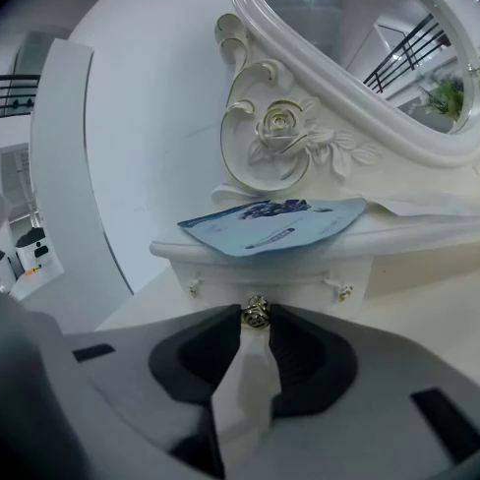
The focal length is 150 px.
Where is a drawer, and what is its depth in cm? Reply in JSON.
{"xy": [271, 284], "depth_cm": 8.9}
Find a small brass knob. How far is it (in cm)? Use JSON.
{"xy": [254, 312], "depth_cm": 8.2}
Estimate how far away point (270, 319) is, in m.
0.08
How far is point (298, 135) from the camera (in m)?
0.15
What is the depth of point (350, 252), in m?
0.07
